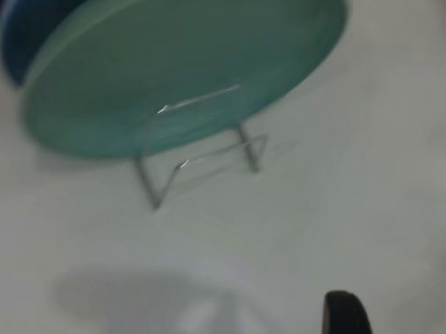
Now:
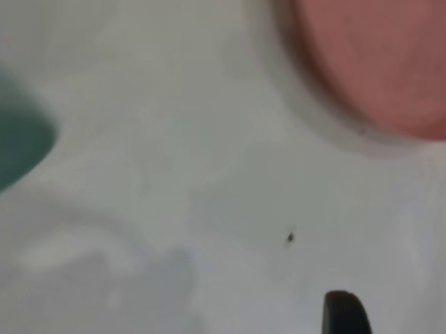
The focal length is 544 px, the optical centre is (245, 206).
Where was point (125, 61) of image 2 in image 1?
[352, 37]
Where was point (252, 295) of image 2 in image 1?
[430, 185]
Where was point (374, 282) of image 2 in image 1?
out of view
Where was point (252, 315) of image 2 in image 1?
[430, 198]
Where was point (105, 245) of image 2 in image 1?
[337, 142]
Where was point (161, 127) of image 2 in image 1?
[372, 76]
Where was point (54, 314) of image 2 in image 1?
[308, 177]
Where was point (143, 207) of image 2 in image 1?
[360, 122]
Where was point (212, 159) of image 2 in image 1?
[404, 96]
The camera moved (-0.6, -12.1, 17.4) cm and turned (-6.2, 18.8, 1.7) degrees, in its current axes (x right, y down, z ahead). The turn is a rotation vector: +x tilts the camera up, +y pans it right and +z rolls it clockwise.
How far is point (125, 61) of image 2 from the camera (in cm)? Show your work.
Same point in image 1: (352, 37)
Lens distortion: small
Corrected for the turn = (352, 37) rotated by (6.2, -18.8, -1.7) degrees = (166, -29)
Parallax in y = -29 − 61 = -90 px
Pixels from centre = -29 − 206 = -235 px
Depth = (focal length × move down − pixels from centre × move ahead) ÷ parallax = (544 × (-12.1) − (-235) × 17.4) ÷ (-90) = (-6582.4 − (-4089)) ÷ (-90) = -2493.4 ÷ (-90) = 27.7 cm
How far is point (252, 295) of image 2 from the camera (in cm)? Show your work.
Same point in image 1: (430, 185)
Lens distortion: small
Corrected for the turn = (430, 185) rotated by (6.2, -18.8, -1.7) degrees = (244, 125)
Parallax in y = 125 − 295 = -170 px
Pixels from centre = 125 − 206 = -81 px
Depth = (focal length × move down − pixels from centre × move ahead) ÷ parallax = (544 × (-12.1) − (-81) × 17.4) ÷ (-170) = (-6582.4 − (-1409.4)) ÷ (-170) = -5173 ÷ (-170) = 30.4 cm
